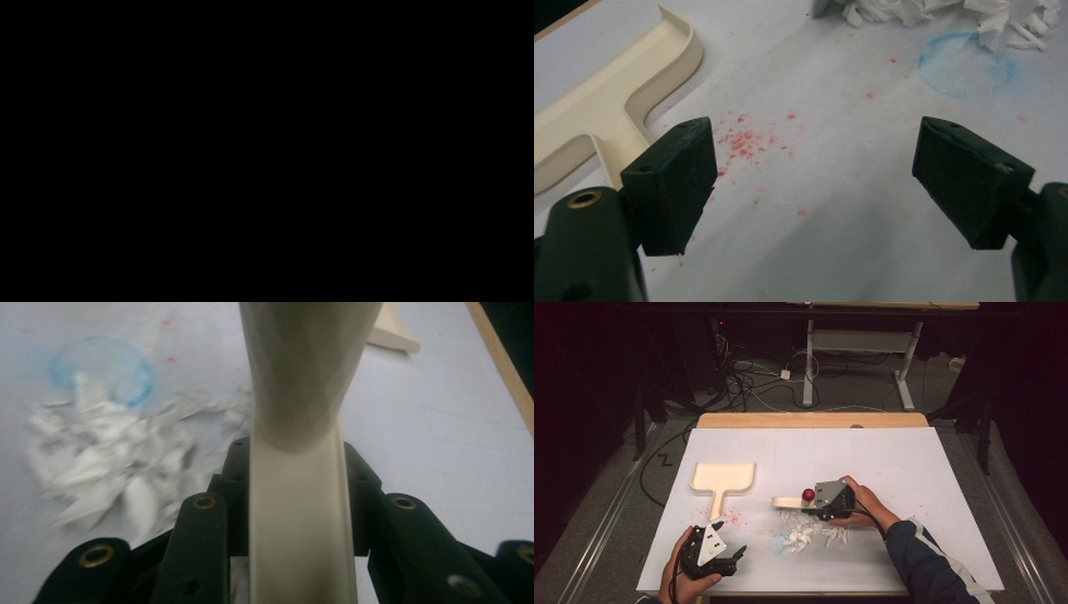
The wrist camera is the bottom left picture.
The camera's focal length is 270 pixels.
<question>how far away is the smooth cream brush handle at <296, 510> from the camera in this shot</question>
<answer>77 millimeters.</answer>
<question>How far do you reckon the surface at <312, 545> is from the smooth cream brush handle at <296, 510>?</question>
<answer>10 millimeters.</answer>
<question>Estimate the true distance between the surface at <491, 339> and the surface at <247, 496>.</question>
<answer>440 millimeters.</answer>
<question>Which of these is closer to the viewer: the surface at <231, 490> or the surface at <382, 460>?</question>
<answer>The surface at <231, 490>.</answer>
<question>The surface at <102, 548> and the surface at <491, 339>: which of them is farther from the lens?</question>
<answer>The surface at <491, 339>.</answer>
